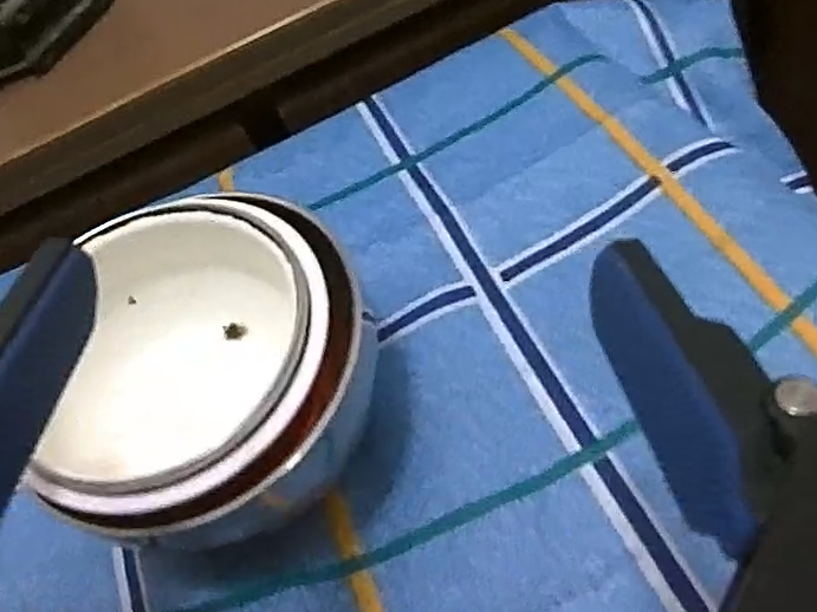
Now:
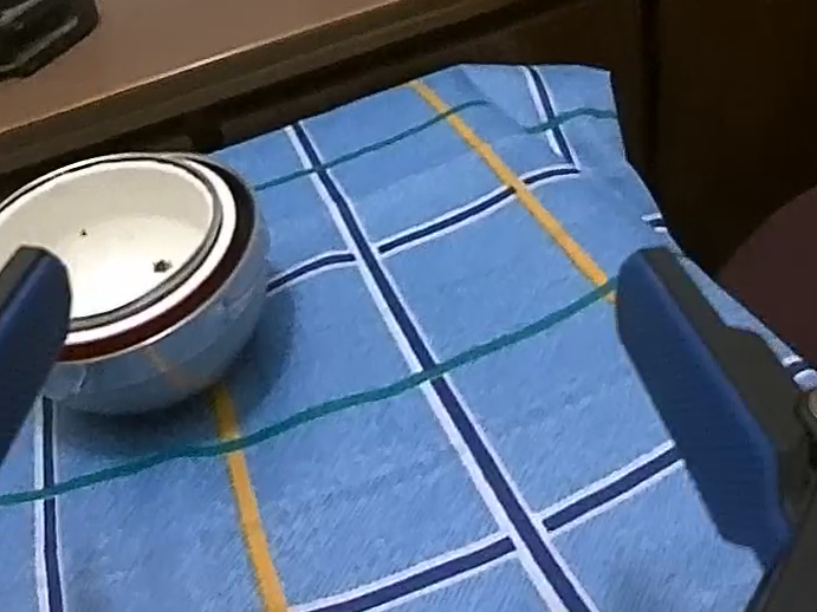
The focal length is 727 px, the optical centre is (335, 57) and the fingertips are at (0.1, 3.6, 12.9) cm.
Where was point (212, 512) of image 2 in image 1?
out of view
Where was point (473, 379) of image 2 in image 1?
[646, 456]
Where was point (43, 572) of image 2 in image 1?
out of view
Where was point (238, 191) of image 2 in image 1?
[322, 249]
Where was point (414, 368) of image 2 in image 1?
[570, 445]
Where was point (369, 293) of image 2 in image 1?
[499, 342]
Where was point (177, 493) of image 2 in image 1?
out of view
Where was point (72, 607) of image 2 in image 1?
out of view
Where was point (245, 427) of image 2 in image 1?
[367, 538]
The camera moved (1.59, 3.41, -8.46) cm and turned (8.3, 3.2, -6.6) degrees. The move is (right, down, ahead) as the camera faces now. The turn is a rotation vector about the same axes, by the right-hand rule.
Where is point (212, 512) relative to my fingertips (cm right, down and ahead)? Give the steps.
Same point in image 1: out of view, so can't triangulate
Estimated depth ≈ 21.7 cm
Right of the camera ≈ -4.3 cm
Down from the camera ≈ 16.0 cm
Offset = (right, down, depth) − fingertips = (-4.3, 16.0, 21.7) − (0.1, 3.6, 12.9) = (-4.4, 12.4, 8.8) cm
Between the fingers? no
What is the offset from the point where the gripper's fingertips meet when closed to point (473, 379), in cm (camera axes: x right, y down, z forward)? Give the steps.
Same point in image 1: (646, 456)
Lens distortion: too large to triangulate
Estimated depth ≈ 24.9 cm
Right of the camera ≈ 5.1 cm
Down from the camera ≈ 12.0 cm
Offset = (right, down, depth) − fingertips = (5.1, 12.0, 24.9) − (0.1, 3.6, 12.9) = (5.0, 8.4, 12.0) cm
Between the fingers? no
